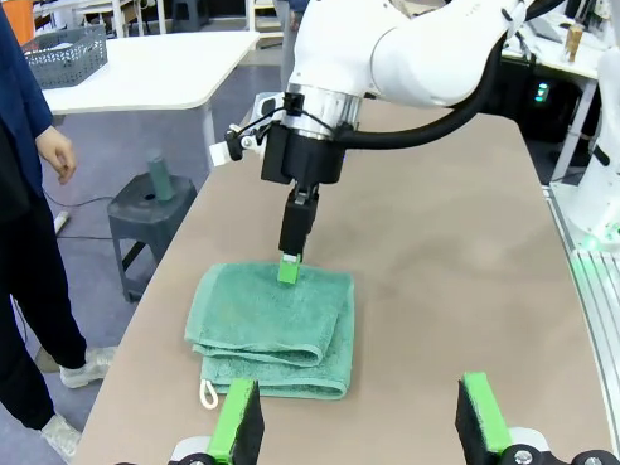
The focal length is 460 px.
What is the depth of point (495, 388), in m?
0.504
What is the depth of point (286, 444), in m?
0.442
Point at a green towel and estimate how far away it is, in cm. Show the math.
Location: (279, 329)
Endpoints: (187, 322), (354, 336)
Span in pixels = √((354 - 187)² + (336 - 322)²) = 168 px
True span ≈ 19.5 cm
Distance = focal length · true span / span in pixels = 460 · 19.5 / 168 = 53.4 cm
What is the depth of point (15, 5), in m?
1.643
